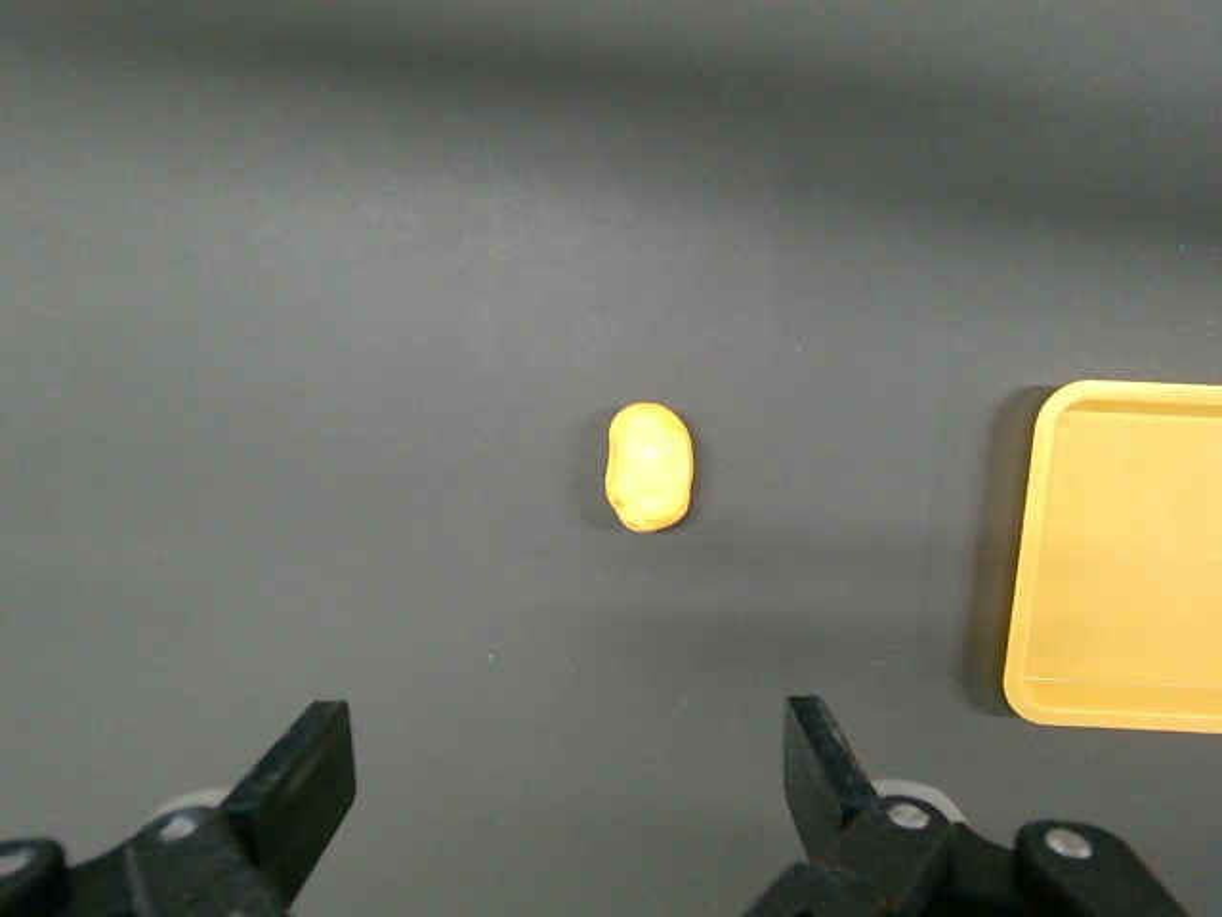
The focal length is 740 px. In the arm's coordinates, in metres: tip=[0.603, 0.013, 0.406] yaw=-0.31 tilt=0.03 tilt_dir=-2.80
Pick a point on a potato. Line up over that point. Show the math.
Potato: pixel (650, 469)
Where the gripper would land: (617, 496)
Error right in the image ≈ 0.024 m
Error up in the image ≈ 0.021 m
Image right, in the arm's axes = (cos(yaw), sin(yaw)) = (cos(-0.31), sin(-0.31)) = (0.952, -0.305)
Image up, in the arm's axes = (-sin(yaw), cos(yaw)) = (0.305, 0.952)
Move = error right × image right + error up × image up = 0.024 × (0.952, -0.305) + 0.021 × (0.305, 0.952) = (0.029, 0.013) m
Target = tip + move = (0.603, 0.013) + (0.029, 0.013) = (0.632, 0.026) m
Distance to move = √(0.029² + 0.013²) = 0.032 m
Lined up already (within 0.02 m)? 0.032 ≥ 0.02, so no
